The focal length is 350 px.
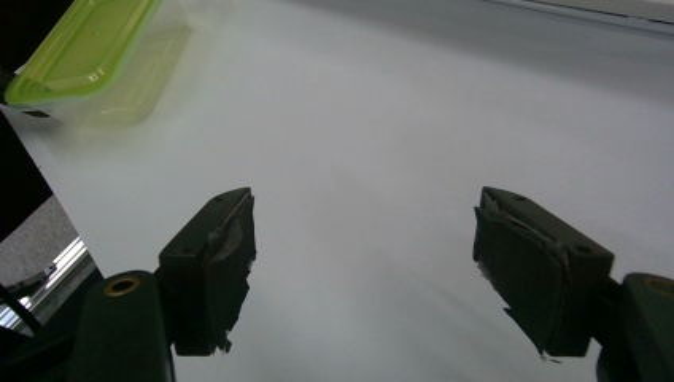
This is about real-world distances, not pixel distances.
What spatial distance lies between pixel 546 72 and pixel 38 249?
159.4 cm

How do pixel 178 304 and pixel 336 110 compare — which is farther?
pixel 336 110

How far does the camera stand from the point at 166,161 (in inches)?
9.86

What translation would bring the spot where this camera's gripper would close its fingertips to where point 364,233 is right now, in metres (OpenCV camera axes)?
(0.006, 0.015, 0.067)

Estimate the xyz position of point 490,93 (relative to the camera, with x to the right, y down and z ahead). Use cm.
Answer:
(8.9, -5.6, 19.8)

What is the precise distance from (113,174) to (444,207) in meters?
0.24

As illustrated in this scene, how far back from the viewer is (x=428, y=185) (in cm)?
18.2

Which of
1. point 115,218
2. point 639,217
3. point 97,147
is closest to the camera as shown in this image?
point 639,217

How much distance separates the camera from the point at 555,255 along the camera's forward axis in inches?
2.74

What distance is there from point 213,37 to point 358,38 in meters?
0.14

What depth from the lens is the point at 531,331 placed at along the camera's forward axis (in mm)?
79

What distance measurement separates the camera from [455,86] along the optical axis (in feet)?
0.68

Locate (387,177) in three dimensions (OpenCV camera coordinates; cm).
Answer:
(2.8, -0.7, 19.1)

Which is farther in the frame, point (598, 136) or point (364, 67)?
point (364, 67)

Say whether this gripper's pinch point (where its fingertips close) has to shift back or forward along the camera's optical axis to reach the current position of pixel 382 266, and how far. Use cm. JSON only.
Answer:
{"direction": "forward", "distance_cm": 5.6}

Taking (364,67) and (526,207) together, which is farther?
(364,67)

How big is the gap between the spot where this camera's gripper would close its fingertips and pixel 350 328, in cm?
7.3

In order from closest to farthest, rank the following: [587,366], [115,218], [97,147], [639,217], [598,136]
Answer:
[587,366]
[639,217]
[598,136]
[115,218]
[97,147]

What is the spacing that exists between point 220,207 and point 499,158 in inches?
5.77

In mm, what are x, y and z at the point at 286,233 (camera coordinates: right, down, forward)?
(-27, 24, 192)

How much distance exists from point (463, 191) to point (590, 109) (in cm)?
7.8

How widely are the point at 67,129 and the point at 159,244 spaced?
0.596ft

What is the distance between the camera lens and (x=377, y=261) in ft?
0.56

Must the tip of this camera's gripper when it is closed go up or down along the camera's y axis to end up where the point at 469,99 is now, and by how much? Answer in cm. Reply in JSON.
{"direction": "up", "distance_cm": 5.9}

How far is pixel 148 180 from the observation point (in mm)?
246

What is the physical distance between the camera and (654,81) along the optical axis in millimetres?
171

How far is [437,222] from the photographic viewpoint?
171 mm
